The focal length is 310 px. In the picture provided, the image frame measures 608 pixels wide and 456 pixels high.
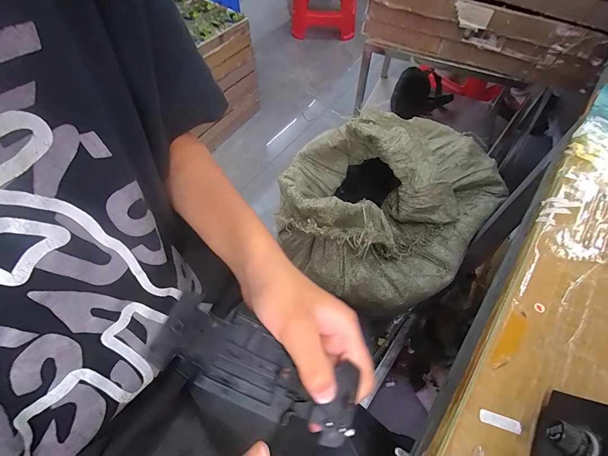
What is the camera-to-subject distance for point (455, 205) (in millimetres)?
520

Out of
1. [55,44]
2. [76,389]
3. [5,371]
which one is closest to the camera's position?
[55,44]

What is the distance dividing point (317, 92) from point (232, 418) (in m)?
1.526

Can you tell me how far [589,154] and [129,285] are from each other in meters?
0.409

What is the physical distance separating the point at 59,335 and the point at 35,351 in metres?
0.017

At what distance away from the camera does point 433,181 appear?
0.518m

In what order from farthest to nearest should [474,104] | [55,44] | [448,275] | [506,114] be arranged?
[506,114] → [474,104] → [448,275] → [55,44]

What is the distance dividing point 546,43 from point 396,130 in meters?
0.527

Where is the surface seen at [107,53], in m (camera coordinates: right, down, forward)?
(-0.120, -0.107, 0.192)

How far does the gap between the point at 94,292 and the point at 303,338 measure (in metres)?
0.180

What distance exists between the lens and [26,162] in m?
0.180

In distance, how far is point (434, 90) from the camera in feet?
4.161

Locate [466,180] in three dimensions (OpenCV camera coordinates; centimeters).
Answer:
(28.0, -8.2, 54.1)

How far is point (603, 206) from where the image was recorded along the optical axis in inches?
9.52

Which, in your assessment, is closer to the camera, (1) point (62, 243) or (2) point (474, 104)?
(1) point (62, 243)

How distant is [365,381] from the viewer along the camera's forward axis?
0.642 feet

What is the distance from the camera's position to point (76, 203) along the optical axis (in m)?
0.210

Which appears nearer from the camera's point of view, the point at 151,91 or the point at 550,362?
the point at 550,362

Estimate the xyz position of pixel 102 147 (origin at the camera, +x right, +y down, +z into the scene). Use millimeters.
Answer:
(-127, -51, 198)

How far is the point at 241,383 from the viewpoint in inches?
7.46

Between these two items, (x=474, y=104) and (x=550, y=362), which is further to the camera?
(x=474, y=104)

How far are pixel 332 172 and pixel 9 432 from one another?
48.0 cm

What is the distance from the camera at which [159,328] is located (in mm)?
300
